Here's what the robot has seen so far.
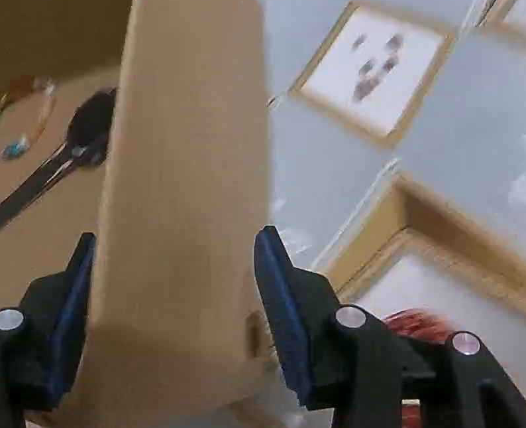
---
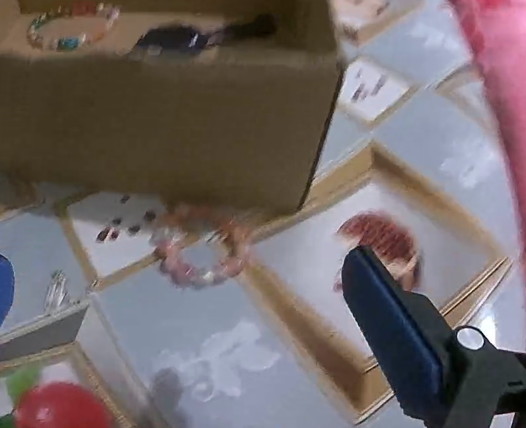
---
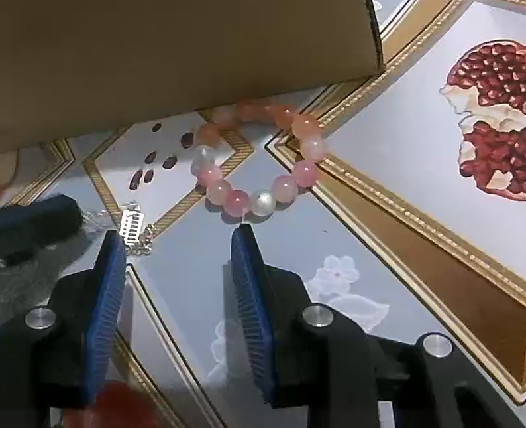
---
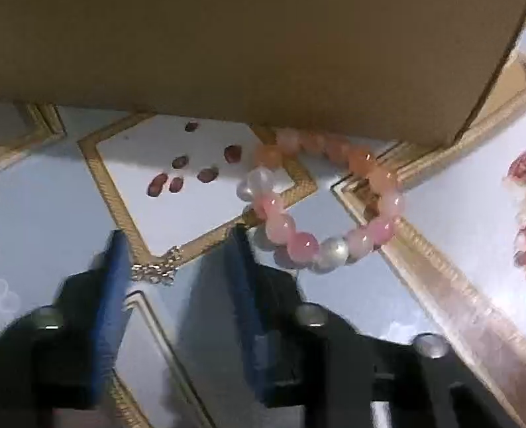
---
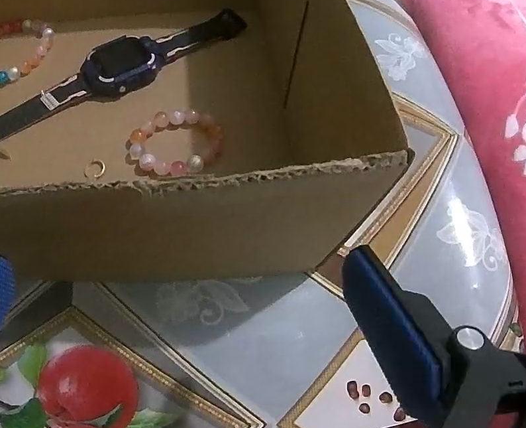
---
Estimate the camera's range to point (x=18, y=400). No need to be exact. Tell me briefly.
16 cm, roughly.

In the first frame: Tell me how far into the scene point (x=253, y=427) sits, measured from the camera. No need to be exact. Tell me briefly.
It's roughly 17 cm from the lens.

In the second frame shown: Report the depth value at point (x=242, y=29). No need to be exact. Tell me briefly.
Depth: 33 cm.

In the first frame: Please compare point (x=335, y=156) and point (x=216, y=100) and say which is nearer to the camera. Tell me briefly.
Should be point (x=216, y=100).

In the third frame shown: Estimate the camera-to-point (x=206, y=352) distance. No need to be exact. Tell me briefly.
It's roughly 14 cm from the lens.

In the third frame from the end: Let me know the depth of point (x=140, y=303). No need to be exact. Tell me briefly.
Around 15 cm.

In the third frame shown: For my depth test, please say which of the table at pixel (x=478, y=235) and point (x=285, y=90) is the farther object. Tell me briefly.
Point (x=285, y=90) is farther.

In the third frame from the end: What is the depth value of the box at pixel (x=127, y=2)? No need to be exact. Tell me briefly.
Estimated at 11 cm.

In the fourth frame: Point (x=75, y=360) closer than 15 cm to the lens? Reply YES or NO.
YES

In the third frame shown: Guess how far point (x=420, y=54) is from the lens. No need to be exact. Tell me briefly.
The depth is 15 cm.

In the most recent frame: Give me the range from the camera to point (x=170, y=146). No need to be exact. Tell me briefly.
24 cm, roughly.

